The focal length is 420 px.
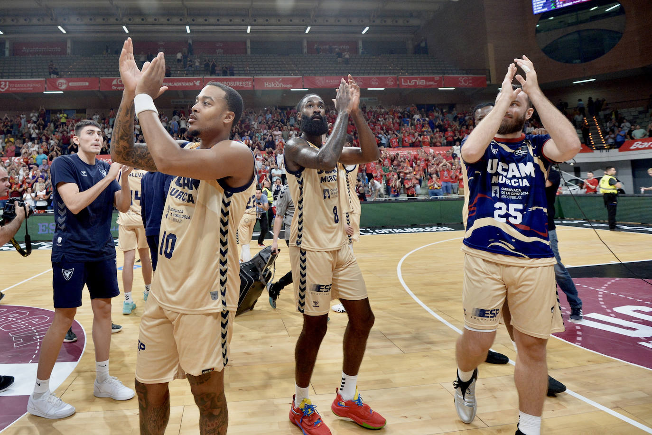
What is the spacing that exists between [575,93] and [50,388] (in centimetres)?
2935

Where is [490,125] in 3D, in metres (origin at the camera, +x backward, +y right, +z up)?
(-2.32, 0.90, 0.51)

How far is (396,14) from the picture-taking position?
27.8 meters

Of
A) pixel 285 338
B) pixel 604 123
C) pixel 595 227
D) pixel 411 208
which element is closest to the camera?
pixel 285 338

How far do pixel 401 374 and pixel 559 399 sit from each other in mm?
1189

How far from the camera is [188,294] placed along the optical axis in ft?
6.28

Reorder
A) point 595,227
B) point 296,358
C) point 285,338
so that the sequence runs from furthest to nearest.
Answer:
point 595,227, point 285,338, point 296,358

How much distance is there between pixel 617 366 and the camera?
11.8ft

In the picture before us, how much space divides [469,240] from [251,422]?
6.23 ft

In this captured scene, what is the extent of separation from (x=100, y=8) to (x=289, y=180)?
27904 millimetres

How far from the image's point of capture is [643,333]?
431 centimetres

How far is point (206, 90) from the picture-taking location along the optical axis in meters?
2.04

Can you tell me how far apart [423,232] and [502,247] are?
39.0 feet

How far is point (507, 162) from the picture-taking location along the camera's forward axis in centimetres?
251

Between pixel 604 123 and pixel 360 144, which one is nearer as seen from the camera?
pixel 360 144

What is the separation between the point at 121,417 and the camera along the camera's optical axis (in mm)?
2980

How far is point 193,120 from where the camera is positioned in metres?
2.02

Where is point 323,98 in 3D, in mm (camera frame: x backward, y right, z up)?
(-26531, -134, 7485)

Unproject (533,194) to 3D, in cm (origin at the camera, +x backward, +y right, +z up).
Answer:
(-245, 121, 14)

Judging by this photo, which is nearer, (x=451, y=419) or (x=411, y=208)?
(x=451, y=419)

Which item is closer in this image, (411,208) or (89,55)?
(411,208)

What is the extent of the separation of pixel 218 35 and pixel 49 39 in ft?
34.8

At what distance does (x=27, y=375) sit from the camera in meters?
3.68
